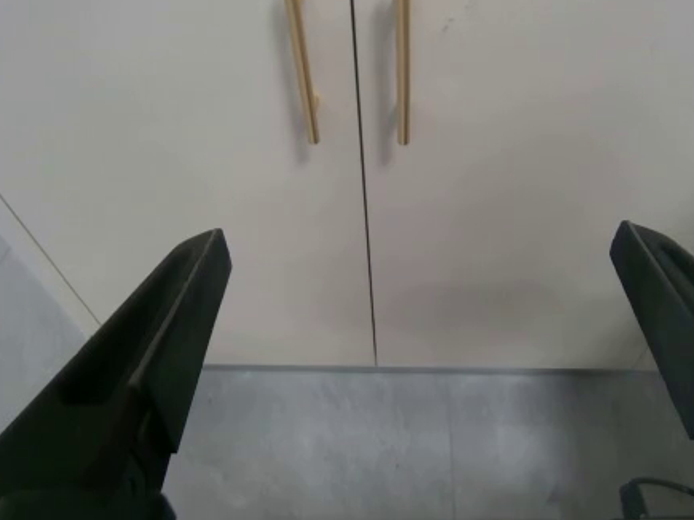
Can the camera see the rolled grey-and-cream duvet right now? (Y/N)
N
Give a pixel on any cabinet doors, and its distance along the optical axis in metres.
(516, 212), 0.543 metres
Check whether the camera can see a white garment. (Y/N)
N
